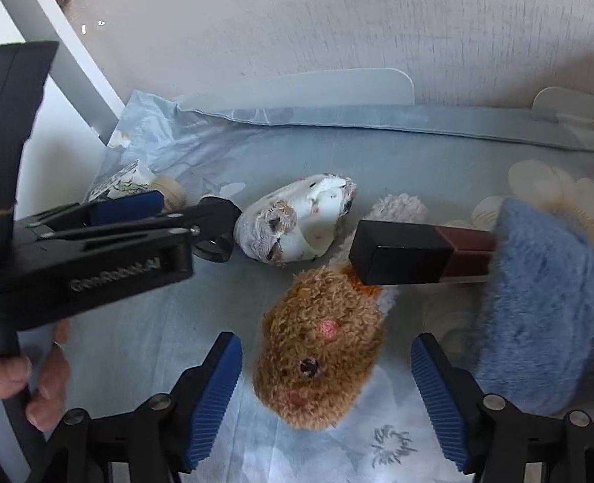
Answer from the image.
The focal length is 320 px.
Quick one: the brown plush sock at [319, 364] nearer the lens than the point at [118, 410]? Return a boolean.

true

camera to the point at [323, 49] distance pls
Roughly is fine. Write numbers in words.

twenty-two centimetres

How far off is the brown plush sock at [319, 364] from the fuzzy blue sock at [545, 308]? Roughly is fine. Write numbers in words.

nine centimetres

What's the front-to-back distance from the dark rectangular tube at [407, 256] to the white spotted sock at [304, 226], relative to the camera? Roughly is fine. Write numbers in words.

six centimetres

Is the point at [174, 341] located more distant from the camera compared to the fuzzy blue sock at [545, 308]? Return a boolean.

true

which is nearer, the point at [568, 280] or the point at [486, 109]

the point at [568, 280]

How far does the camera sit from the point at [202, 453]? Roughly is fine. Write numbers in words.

seven centimetres

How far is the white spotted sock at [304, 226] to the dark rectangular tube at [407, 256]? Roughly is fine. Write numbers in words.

seven centimetres

